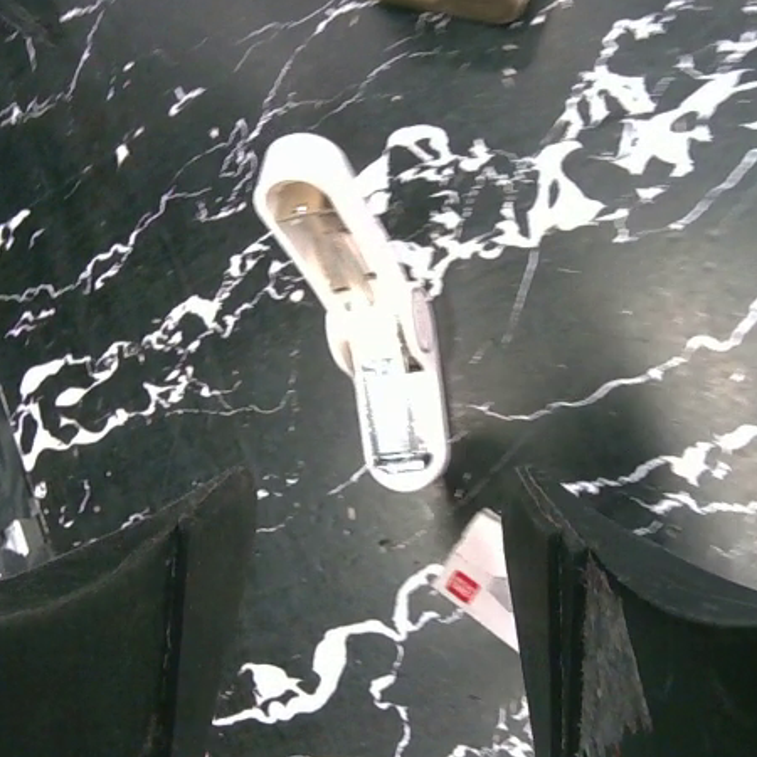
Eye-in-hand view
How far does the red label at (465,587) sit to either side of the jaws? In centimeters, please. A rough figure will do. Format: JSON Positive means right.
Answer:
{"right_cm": 2}
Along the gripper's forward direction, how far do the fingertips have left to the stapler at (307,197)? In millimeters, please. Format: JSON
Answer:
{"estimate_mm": 63}
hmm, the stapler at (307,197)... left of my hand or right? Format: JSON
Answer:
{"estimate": "left"}
